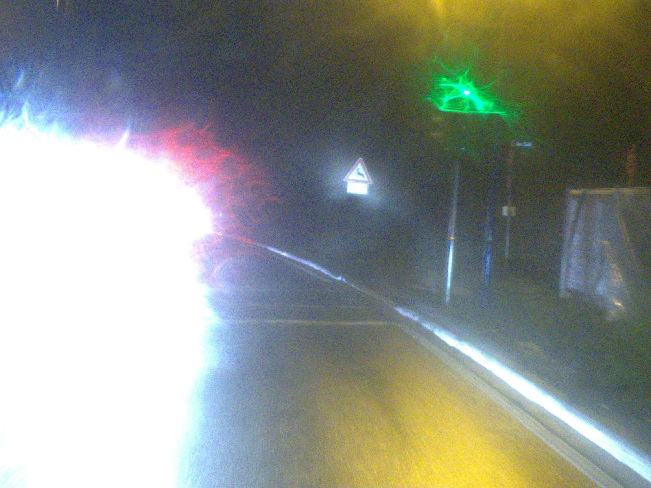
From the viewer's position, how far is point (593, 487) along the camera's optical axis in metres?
7.85

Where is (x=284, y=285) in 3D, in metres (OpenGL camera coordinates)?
(-1.20, -1.20, -40.98)

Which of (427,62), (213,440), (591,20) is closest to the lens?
(213,440)

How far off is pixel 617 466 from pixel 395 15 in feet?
131

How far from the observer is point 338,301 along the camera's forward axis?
134ft

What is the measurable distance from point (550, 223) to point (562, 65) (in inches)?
277

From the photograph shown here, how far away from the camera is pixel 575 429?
9.87 metres

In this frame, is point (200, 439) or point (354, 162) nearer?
point (200, 439)

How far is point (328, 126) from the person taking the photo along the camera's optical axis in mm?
40833

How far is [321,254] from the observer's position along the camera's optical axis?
4093cm

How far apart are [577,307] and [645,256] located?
11.2ft

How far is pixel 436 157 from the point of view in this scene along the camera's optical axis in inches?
1606

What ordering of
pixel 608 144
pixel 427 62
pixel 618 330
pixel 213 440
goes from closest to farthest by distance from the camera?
pixel 213 440
pixel 618 330
pixel 608 144
pixel 427 62

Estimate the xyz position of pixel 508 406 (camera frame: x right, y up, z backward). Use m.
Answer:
(1.47, -1.30, -11.19)

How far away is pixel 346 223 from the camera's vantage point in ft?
134

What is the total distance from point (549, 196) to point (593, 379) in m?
18.2

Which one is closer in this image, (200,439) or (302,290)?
(200,439)

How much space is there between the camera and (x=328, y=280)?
4094 cm

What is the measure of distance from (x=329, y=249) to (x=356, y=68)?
533 centimetres

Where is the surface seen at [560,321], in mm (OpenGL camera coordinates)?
(2905, -948, -17170)

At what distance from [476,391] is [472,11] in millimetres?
26706

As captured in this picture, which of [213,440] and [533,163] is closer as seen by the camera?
[213,440]

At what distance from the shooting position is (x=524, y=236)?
31406mm
